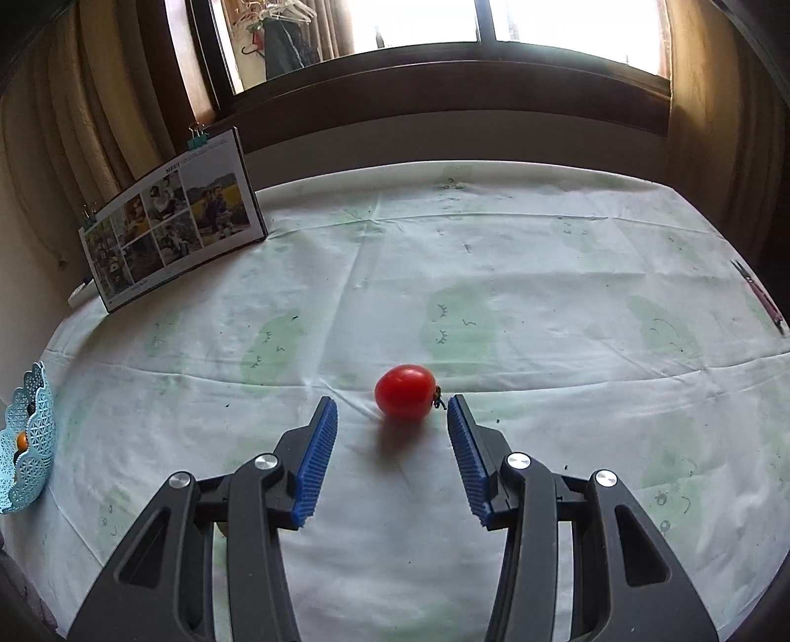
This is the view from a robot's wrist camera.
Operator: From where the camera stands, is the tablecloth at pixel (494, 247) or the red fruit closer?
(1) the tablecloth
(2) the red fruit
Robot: 2
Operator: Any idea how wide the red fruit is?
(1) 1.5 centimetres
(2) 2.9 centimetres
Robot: 2
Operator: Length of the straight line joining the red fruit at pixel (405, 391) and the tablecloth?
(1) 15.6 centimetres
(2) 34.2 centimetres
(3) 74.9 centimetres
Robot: 1
